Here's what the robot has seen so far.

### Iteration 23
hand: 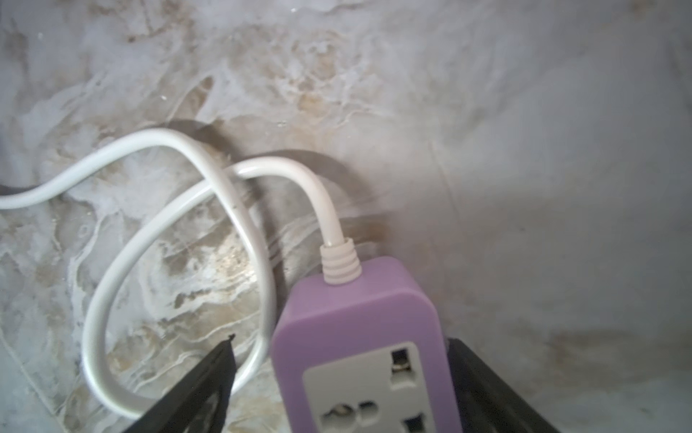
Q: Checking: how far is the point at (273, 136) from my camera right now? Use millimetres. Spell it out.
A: one hundred one millimetres
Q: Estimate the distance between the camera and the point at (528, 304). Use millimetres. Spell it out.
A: ninety millimetres
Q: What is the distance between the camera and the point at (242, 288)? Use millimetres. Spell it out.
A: one hundred fifteen millimetres

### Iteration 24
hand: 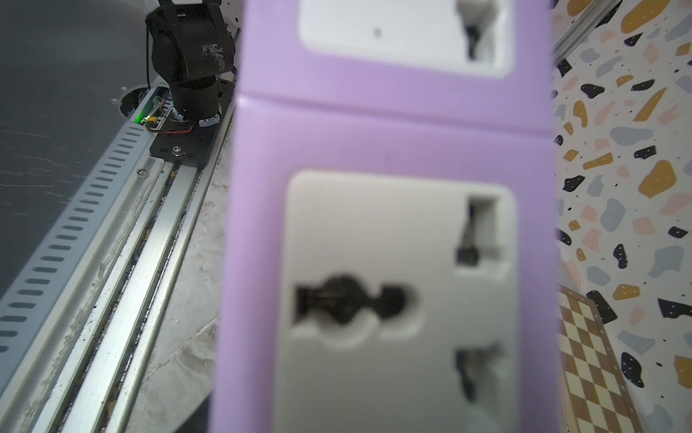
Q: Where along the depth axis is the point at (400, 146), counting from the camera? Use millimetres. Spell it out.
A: forty-six millimetres
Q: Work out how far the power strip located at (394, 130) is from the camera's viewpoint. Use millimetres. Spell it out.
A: forty-six millimetres
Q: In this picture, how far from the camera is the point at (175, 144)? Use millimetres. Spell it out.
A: three hundred fifty-two millimetres
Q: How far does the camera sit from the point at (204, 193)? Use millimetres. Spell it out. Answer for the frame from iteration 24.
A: three hundred forty-two millimetres

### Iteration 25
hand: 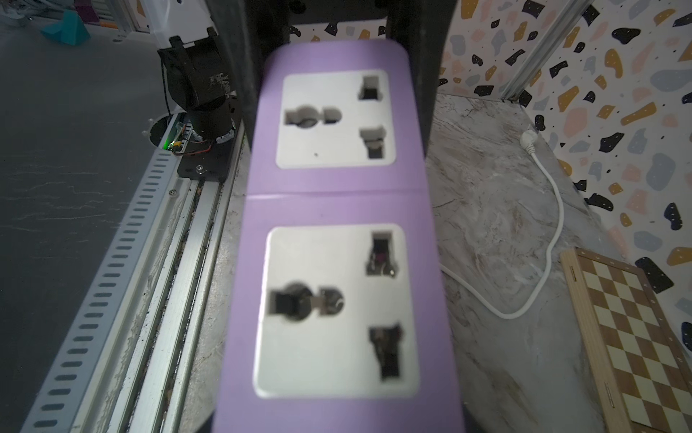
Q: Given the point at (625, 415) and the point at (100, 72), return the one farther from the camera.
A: the point at (100, 72)
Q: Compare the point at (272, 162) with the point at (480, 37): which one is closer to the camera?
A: the point at (272, 162)
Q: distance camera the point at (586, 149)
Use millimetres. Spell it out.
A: five hundred fifty-one millimetres

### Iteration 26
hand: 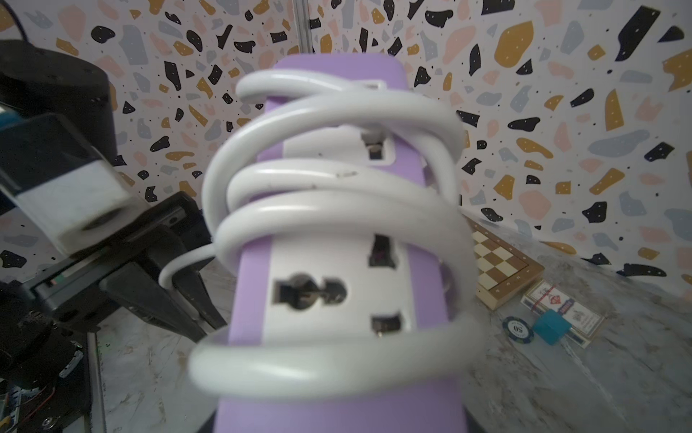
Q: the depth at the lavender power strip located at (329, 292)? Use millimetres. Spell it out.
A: fifty-five millimetres
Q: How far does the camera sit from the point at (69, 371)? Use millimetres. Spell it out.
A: three hundred sixty millimetres
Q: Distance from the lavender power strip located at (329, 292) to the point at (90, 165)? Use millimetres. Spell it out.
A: one hundred twenty-six millimetres

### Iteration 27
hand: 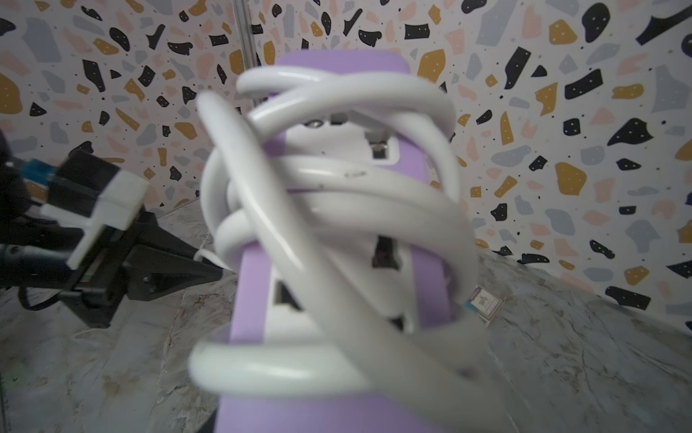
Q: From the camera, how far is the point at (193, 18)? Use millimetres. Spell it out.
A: six hundred forty-five millimetres
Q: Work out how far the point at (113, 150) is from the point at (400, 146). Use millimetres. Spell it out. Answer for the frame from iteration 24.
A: four hundred thirty millimetres
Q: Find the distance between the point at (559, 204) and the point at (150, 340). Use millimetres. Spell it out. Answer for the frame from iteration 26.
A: seven hundred eighty-three millimetres

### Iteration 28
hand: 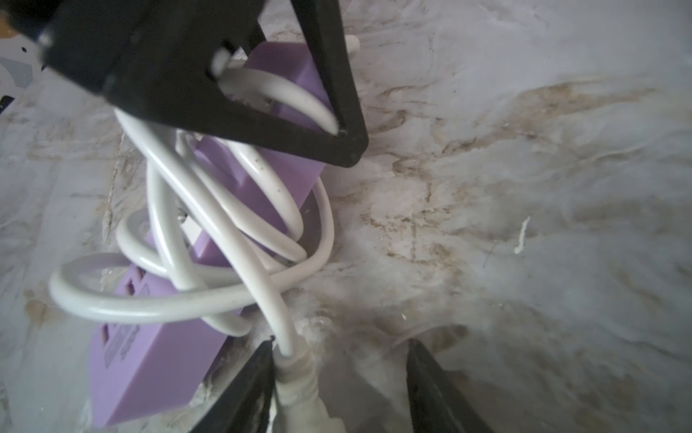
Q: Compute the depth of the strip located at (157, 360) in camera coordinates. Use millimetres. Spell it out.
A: ninety-two millimetres
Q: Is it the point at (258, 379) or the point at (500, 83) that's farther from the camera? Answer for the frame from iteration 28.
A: the point at (500, 83)
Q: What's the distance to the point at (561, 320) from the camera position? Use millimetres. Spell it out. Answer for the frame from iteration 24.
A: three hundred ninety-five millimetres
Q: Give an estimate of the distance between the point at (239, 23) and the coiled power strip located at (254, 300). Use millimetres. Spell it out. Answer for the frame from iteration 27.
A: nine hundred four millimetres
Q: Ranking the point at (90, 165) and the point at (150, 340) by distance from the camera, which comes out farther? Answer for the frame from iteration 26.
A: the point at (150, 340)
